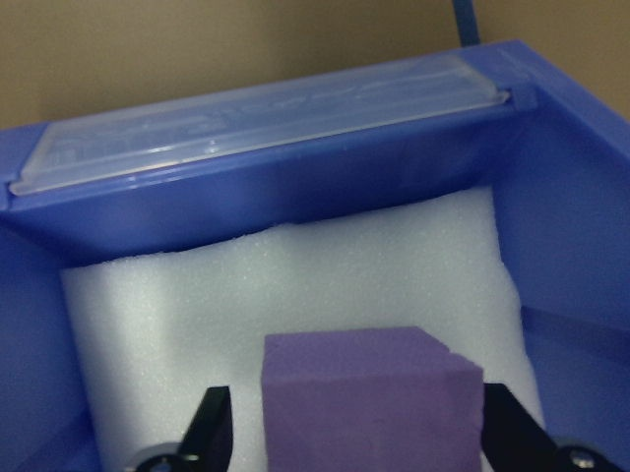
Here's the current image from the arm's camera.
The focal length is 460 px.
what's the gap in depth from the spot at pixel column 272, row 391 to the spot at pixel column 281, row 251 Approximately 61 mm.
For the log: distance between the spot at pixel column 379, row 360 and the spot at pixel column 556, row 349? Approximately 78 mm.
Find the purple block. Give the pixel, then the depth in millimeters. column 369, row 399, 117 mm
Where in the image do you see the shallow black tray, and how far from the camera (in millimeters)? Not visible.
